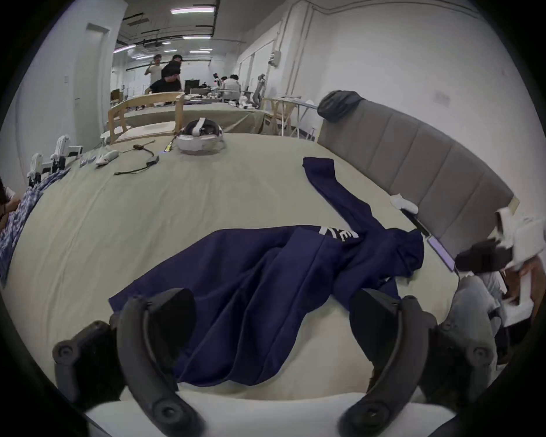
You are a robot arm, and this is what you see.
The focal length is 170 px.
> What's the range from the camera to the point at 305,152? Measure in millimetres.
It's roughly 793 mm from the lens.
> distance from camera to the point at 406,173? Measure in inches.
I'd estimate 21 in.
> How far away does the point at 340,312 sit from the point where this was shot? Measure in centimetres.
I'd estimate 22 cm.
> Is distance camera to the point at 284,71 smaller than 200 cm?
no
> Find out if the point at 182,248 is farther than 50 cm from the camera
no
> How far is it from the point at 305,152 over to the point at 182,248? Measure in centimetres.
It comes to 74 cm.
